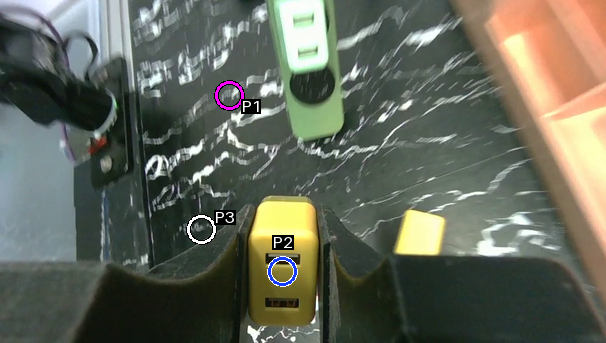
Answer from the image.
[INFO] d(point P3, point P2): 240 millimetres
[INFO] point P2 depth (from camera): 109 millimetres
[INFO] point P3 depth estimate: 326 millimetres
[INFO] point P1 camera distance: 358 millimetres
